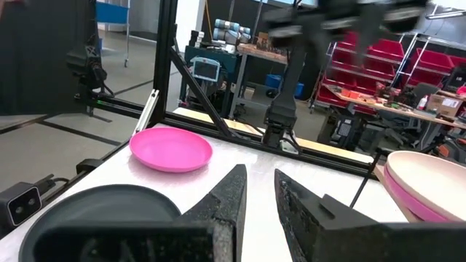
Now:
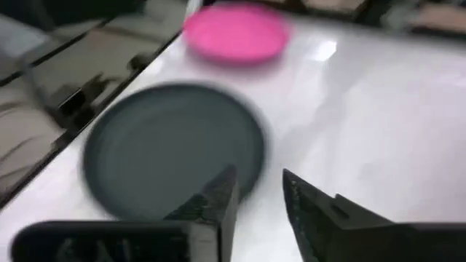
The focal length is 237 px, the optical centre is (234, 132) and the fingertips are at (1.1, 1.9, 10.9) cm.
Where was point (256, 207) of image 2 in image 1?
out of view
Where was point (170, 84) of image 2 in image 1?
[115, 184]
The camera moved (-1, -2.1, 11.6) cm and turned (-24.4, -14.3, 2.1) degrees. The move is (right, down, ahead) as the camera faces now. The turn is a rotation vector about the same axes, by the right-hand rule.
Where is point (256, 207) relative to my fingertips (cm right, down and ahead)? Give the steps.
Match in image 1: out of view, so can't triangulate
Depth ~ 23.6 cm
Right of the camera = (x - centre x) * depth / focal length = (256 - 234) * 23.6 / 237 = 2.2 cm
Down from the camera = (y - centre y) * depth / focal length = (207 - 132) * 23.6 / 237 = 7.5 cm
From the fingertips = (right, down, depth) - fingertips = (2.2, 7.5, 23.6) - (1.1, 1.9, 10.9) = (1.1, 5.6, 12.7) cm
If I closed now, would that point be between the fingertips? no
